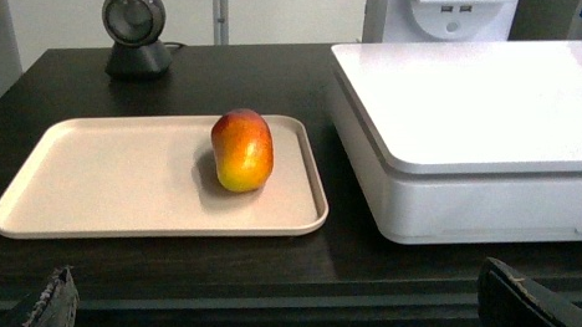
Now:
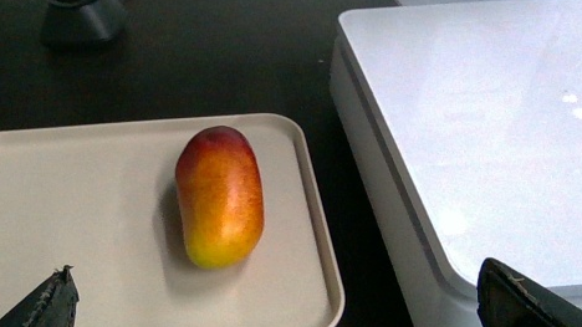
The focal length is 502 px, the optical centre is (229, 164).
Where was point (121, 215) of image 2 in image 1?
[168, 168]
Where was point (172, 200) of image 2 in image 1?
[206, 160]
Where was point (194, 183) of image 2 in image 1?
[225, 134]
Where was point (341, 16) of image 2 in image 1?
[334, 48]
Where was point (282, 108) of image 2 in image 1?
[289, 115]
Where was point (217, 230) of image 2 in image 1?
[240, 160]
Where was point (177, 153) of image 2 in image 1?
[209, 137]
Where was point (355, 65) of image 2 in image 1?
[340, 71]
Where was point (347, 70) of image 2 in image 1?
[336, 79]
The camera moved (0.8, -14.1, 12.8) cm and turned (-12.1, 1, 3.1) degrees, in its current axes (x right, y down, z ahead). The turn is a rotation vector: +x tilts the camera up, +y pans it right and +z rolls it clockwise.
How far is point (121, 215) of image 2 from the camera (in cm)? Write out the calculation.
In image 1: (168, 168)
Lens distortion: small
With the camera's turn undone = (168, 168) rotated by (12.1, -1, -3.1) degrees = (155, 64)
Parallax in y = 64 − 215 = -151 px
Pixels from centre = 64 − 164 = -100 px
Depth = (focal length × move down − pixels from centre × move ahead) ÷ parallax = (502 × (-14.1) − (-100) × 12.8) ÷ (-151) = (-7078.2 − (-1280)) ÷ (-151) = -5798.2 ÷ (-151) = 38.4 cm
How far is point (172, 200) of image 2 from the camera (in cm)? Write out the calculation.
In image 1: (206, 160)
Lens distortion: small
With the camera's turn undone = (206, 160) rotated by (12.1, -1, -3.1) degrees = (193, 54)
Parallax in y = 54 − 200 = -146 px
Pixels from centre = 54 − 164 = -110 px
Depth = (focal length × move down − pixels from centre × move ahead) ÷ parallax = (502 × (-14.1) − (-110) × 12.8) ÷ (-146) = (-7078.2 − (-1408)) ÷ (-146) = -5670.2 ÷ (-146) = 38.8 cm
